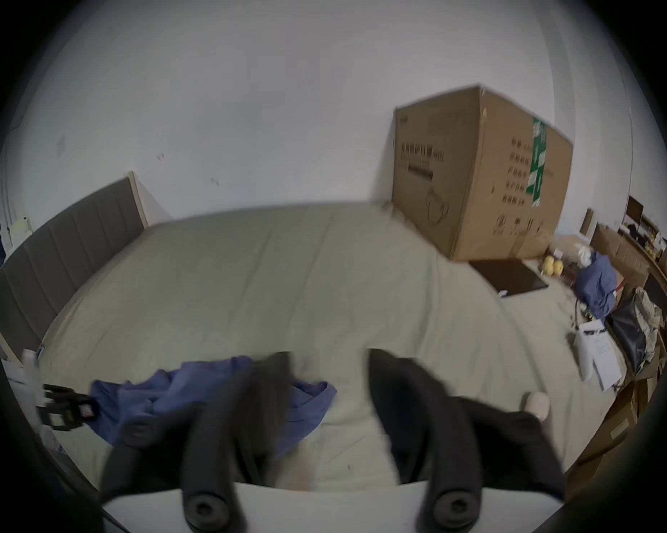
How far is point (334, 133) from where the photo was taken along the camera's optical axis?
0.83 m

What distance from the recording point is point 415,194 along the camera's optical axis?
2.401 feet

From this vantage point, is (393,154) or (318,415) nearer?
(318,415)

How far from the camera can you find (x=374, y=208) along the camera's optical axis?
2.912 ft

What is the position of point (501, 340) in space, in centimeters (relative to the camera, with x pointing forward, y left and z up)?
(29.5, -32.7, -14.5)

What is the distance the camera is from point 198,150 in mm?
786

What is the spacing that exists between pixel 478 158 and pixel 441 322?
1.288 feet

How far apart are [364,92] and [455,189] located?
0.67 m

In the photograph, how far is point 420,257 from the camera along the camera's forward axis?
543 mm

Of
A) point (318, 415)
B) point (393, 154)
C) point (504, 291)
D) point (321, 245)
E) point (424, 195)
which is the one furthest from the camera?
point (393, 154)

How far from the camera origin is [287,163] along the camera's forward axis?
89.3 cm

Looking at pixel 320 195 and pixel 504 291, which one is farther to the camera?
pixel 320 195

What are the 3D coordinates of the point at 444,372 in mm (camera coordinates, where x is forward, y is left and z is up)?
(265, -175, -168)

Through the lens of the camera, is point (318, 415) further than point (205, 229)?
No

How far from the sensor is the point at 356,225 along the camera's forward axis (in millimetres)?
724

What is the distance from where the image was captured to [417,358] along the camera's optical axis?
29.2 centimetres

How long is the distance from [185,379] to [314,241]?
499mm

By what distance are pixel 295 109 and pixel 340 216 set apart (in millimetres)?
557

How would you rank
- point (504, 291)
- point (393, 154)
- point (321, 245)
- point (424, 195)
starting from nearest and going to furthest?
point (504, 291)
point (321, 245)
point (424, 195)
point (393, 154)

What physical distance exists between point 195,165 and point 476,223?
124.3cm

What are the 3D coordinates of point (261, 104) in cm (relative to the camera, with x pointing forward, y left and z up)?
(71.4, 33.3, 74.9)

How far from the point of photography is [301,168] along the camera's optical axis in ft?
3.00

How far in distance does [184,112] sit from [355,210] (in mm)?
1032
